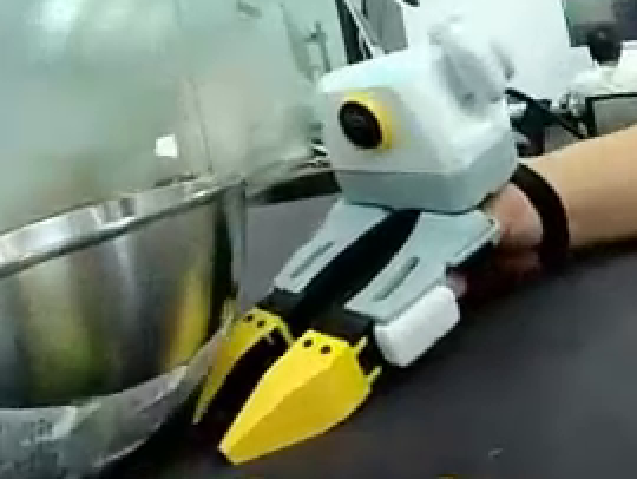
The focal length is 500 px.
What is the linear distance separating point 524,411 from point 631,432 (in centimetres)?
4.0

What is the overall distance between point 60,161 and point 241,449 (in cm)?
72.9

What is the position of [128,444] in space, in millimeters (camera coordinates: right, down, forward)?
(-60, 63, 138)

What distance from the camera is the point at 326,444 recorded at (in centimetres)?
16.4

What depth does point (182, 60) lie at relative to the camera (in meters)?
1.13

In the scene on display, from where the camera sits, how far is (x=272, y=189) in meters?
1.47

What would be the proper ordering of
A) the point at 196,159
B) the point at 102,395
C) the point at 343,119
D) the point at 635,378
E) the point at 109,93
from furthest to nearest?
1. the point at 196,159
2. the point at 109,93
3. the point at 343,119
4. the point at 635,378
5. the point at 102,395

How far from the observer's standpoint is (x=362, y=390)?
17.7 cm

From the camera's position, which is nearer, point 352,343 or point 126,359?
point 126,359

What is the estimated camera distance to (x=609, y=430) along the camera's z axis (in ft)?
0.45

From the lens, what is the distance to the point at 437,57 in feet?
0.64

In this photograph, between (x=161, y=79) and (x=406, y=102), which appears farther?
(x=161, y=79)

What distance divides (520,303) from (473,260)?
7.1cm

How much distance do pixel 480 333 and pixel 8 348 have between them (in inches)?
7.71

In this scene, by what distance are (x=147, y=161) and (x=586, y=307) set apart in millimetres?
919

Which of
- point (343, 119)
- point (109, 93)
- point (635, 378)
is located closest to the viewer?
point (635, 378)

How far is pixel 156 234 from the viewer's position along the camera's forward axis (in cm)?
12.4

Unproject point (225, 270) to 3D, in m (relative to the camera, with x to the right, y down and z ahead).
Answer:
(-0.029, 0.009, 0.154)

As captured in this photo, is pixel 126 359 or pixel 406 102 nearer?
pixel 126 359

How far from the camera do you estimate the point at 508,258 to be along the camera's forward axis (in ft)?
0.81

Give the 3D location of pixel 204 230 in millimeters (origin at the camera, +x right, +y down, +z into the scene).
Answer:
(-33, -3, 140)

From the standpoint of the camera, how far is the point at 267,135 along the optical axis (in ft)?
5.29

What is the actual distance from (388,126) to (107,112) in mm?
803
